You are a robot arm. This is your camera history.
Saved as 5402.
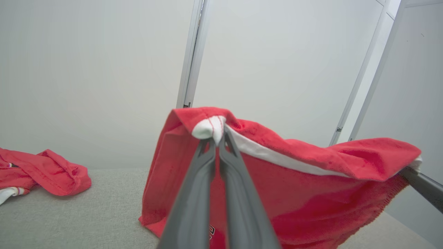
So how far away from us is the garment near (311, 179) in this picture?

6.1 inches

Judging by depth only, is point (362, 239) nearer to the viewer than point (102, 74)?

yes

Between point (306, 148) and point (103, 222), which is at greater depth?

point (103, 222)

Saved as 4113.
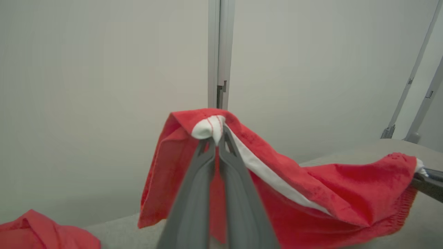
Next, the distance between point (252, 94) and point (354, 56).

16.9 inches

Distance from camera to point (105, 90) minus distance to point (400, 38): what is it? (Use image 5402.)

-10.7 inches

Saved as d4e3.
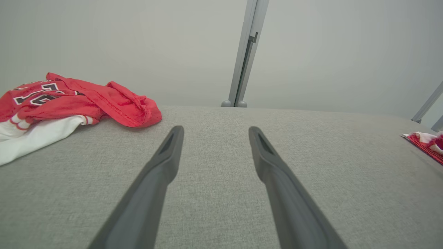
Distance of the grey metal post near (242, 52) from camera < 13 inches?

no

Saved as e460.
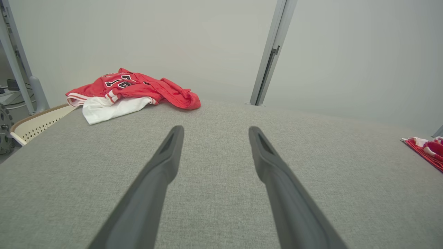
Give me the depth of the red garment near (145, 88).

15.1 inches

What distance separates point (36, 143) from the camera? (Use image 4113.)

14.6 inches

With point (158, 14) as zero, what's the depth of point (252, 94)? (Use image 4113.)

6.4 inches

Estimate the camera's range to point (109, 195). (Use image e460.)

7.8 inches

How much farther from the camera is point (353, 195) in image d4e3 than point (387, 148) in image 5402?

1.4 inches

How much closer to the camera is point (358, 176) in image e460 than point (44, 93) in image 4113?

2.7 inches

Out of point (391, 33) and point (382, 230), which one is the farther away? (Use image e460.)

point (391, 33)

